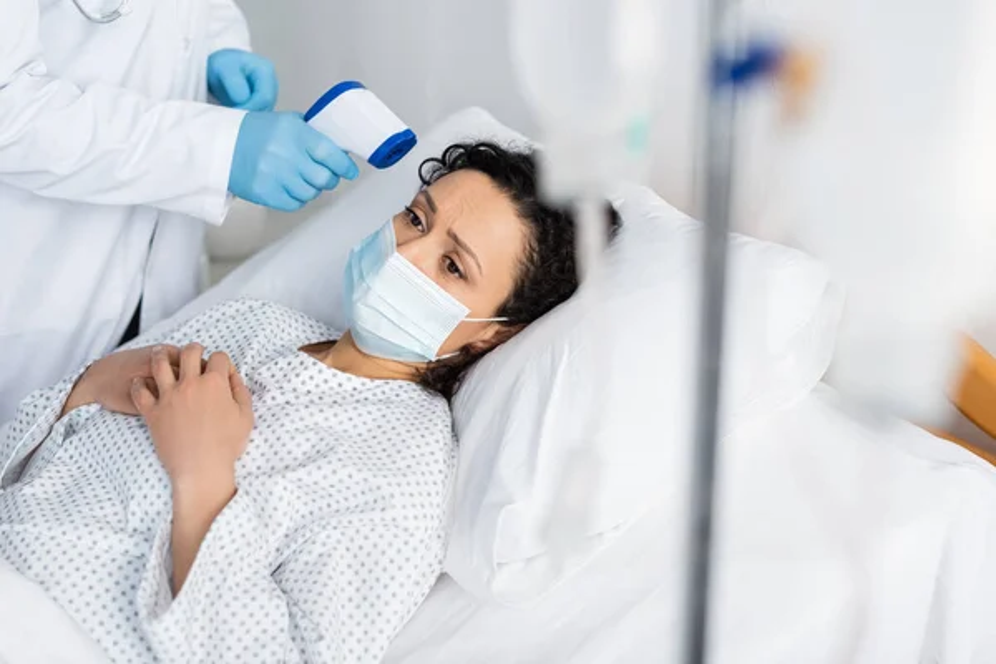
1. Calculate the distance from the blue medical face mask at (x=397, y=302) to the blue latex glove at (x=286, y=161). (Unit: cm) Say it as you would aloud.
twenty centimetres
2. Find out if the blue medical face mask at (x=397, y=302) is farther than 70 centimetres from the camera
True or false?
true
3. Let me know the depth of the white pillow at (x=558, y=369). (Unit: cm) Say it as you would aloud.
one hundred sixty-two centimetres
